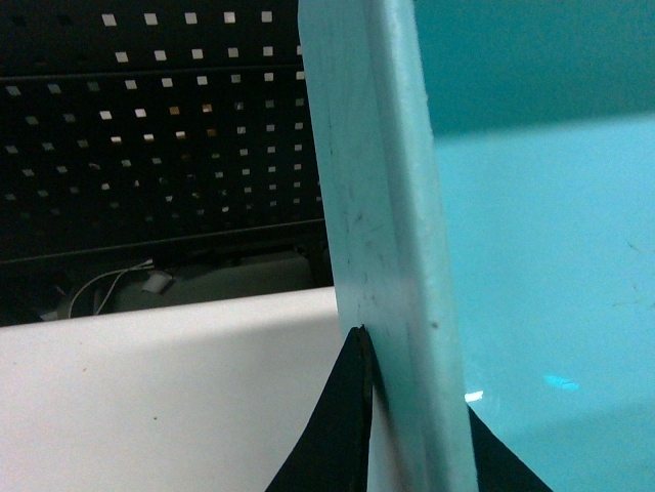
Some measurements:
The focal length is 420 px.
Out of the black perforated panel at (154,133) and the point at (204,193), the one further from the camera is the point at (204,193).
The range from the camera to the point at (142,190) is 57.2 centimetres.
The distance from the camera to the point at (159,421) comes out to 28.6 centimetres.
